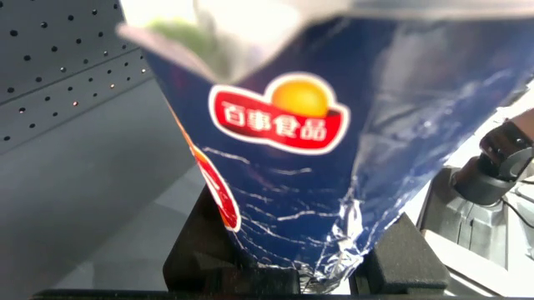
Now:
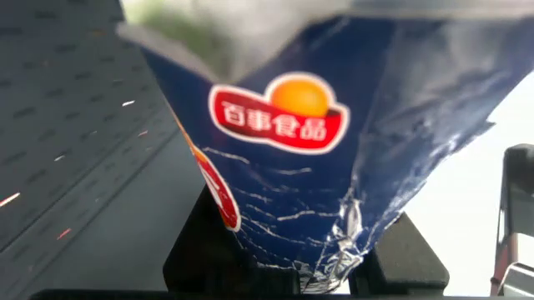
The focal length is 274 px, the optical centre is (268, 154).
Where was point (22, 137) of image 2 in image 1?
[26, 18]
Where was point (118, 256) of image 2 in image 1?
[80, 154]
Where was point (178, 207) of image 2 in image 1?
[143, 131]
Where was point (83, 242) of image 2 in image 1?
[51, 137]
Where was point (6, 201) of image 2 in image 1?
out of view
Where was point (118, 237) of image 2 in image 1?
[83, 140]
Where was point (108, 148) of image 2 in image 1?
[93, 62]
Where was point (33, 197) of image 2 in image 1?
[20, 76]
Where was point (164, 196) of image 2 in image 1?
[133, 120]
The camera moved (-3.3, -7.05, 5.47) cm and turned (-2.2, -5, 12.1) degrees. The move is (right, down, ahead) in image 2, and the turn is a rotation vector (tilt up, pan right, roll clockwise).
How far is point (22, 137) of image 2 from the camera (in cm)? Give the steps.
In image 1: (26, 18)
Lens distortion: small
With the camera's turn undone = (26, 18) rotated by (2.2, 5, -12.1) degrees = (40, 64)
Disparity in y = 64 − 137 = -73 px
Pixels from centre = 64 − 154 = -90 px
Depth = (focal length × move down − pixels from centre × move ahead) ÷ disparity = (274 × (-7.05) − (-90) × 5.47) ÷ (-73) = (-1931.7 − (-492.3)) ÷ (-73) = -1439.4 ÷ (-73) = 19.7 cm
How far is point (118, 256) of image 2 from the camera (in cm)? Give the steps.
In image 1: (80, 154)
Lens distortion: small
With the camera's turn undone = (80, 154) rotated by (2.2, 5, -12.1) degrees = (116, 179)
Disparity in y = 179 − 256 = -77 px
Pixels from centre = 179 − 154 = 25 px
Depth = (focal length × move down − pixels from centre × move ahead) ÷ disparity = (274 × (-7.05) − 25 × 5.47) ÷ (-77) = (-1931.7 − 136.75) ÷ (-77) = -2068.45 ÷ (-77) = 26.9 cm
